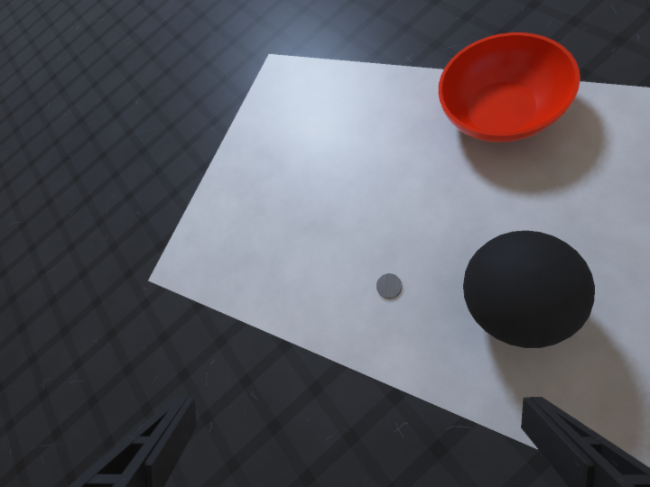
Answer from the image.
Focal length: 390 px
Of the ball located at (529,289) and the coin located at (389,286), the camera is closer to the ball.
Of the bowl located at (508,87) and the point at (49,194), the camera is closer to the bowl located at (508,87).
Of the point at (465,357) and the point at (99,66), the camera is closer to the point at (465,357).
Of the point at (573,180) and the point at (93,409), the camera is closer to the point at (573,180).
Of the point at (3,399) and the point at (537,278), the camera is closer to the point at (537,278).
